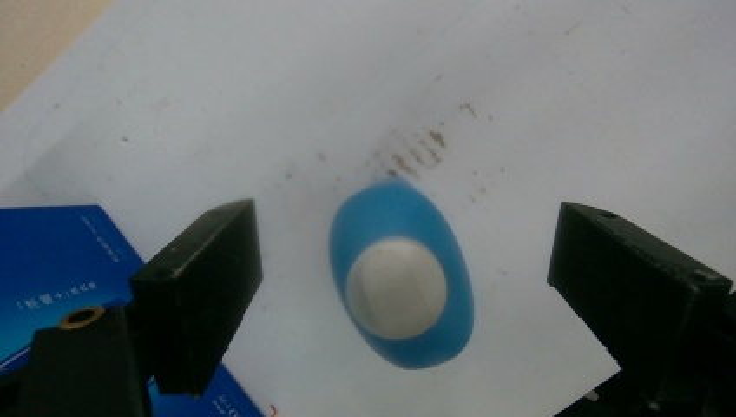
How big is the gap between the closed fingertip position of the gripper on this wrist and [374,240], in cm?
1.5

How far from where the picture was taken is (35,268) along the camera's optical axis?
240 millimetres

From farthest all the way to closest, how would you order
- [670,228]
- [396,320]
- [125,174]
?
1. [125,174]
2. [670,228]
3. [396,320]

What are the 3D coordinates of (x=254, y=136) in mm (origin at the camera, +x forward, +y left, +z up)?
(313, 95, 60)

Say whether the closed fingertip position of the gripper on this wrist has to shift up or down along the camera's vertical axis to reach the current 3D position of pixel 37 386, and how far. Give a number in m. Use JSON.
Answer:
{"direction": "down", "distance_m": 0.017}

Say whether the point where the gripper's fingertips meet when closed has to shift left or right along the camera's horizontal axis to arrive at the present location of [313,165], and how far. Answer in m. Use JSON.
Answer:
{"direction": "left", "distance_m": 0.055}

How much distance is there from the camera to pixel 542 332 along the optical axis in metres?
0.304

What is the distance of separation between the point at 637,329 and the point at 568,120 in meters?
0.256

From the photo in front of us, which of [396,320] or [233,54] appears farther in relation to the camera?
[233,54]

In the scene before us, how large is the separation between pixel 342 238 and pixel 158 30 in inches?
11.40

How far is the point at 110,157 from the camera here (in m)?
0.326

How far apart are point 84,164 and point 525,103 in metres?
0.376

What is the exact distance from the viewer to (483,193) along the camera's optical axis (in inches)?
11.82

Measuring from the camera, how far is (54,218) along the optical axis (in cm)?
28.0

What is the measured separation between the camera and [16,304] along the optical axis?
8.51 inches

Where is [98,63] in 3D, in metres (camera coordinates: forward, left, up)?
(0.322, 0.233, 0.125)

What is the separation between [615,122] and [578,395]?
22.0 cm

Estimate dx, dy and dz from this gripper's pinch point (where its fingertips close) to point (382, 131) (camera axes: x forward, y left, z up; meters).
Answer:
(0.190, -0.002, 0.070)

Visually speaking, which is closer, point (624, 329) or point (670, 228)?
point (624, 329)

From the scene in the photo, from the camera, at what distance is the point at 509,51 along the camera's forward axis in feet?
0.954

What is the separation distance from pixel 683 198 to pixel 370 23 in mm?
278

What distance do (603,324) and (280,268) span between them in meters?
0.268

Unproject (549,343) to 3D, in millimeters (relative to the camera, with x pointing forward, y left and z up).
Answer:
(304, -147, -109)

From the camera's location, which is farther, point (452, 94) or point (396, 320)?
point (452, 94)

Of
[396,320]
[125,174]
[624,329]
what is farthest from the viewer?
[125,174]

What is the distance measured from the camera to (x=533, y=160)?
0.968 ft

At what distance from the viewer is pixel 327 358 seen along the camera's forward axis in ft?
1.055
